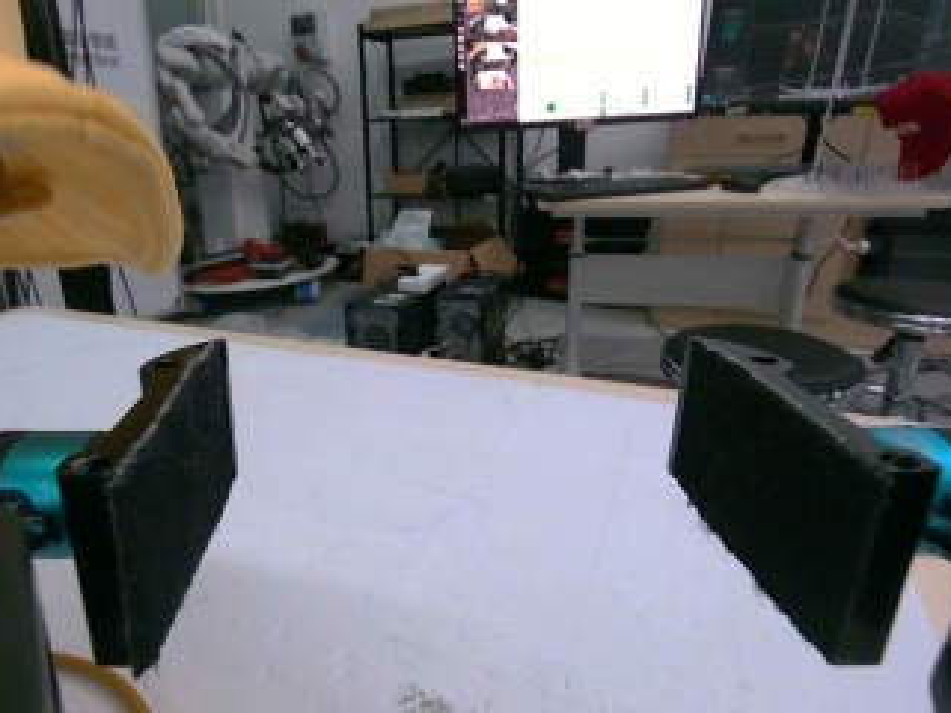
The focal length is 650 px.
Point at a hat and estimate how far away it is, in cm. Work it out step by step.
Pixel: (925, 108)
Edge pixels: (920, 76), (947, 161)
Apparent size = sqrt((947 - 920)**2 + (161 - 76)**2) = 89 px
Physical size ~ 16.7 cm
Distance from the camera = focal length * physical size / apparent size = 650 * 16.7 / 89 = 122.0 cm
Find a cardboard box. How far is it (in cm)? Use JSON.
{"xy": [476, 251], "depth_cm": 262.9}
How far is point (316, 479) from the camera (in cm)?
37.3
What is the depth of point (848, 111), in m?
1.427
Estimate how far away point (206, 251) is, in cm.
307.7
